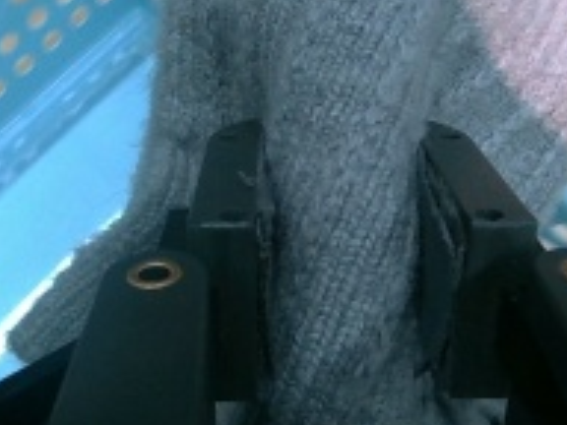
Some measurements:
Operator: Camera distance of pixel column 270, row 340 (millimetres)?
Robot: 92
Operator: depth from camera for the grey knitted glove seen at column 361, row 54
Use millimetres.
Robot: 95
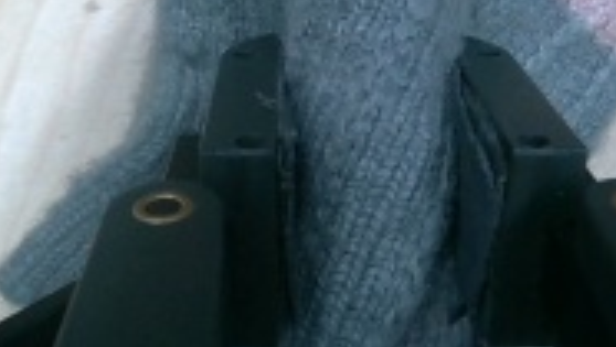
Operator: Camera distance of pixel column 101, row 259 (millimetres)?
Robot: 69
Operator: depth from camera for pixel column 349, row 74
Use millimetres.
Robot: 95
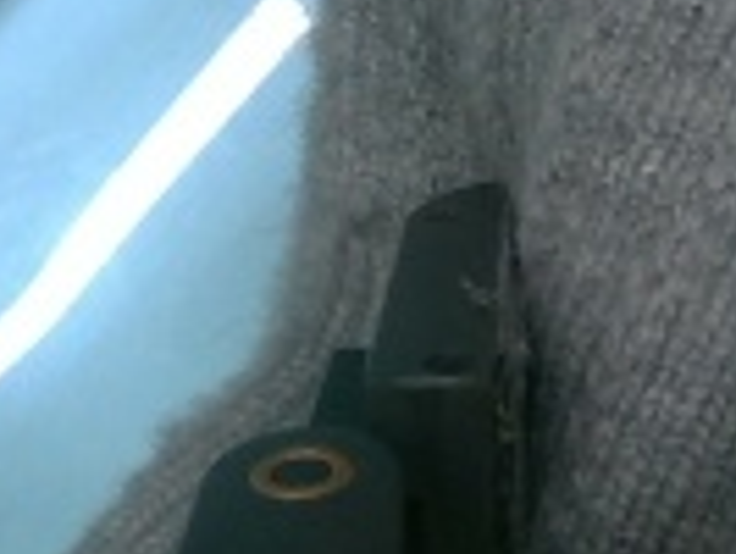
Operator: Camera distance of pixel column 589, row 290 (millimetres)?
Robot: 92
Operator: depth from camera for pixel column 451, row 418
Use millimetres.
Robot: 77
